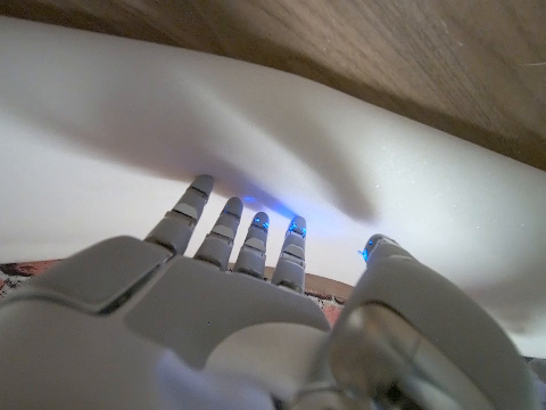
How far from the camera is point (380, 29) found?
12.9 cm

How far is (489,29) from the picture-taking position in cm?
12.6

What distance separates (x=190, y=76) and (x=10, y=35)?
0.083m

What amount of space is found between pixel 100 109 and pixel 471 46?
0.196 metres

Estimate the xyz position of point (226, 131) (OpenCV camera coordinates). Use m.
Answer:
(-0.027, -0.039, 0.146)

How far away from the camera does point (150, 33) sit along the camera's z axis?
126 millimetres

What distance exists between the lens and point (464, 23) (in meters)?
0.125

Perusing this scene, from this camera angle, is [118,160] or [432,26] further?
[118,160]

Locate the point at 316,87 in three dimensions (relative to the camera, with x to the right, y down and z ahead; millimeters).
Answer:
(24, -59, 141)

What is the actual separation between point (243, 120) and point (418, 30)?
9.6cm

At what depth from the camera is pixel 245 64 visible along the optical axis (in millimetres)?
134

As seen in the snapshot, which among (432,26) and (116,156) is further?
(116,156)

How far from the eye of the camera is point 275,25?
5.11 inches

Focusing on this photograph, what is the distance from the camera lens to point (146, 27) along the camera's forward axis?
5.07 inches

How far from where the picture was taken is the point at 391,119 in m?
0.151

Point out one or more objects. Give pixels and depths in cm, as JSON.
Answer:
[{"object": "foam", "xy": [241, 114], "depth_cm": 14.2}]

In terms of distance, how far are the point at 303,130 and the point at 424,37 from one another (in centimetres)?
7.2
